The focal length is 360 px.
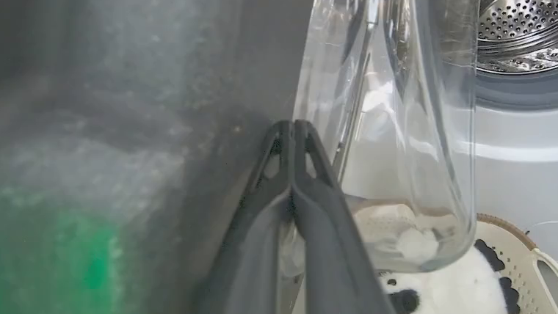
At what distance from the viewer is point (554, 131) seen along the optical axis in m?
0.486

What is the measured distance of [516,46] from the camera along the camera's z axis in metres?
0.731

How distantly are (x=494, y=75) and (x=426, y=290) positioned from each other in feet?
1.065

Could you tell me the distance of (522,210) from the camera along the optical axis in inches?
22.74

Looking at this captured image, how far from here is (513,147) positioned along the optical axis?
52.4 centimetres

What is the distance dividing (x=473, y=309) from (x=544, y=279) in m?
0.108

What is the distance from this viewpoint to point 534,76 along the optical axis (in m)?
0.469

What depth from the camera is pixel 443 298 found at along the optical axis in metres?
0.507

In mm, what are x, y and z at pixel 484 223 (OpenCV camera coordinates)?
(319, 105, 556)

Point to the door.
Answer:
(91, 38)

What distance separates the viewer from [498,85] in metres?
0.486

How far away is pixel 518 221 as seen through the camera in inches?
23.44

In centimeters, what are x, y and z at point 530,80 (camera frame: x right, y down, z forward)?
(35.3, -10.6, 47.1)
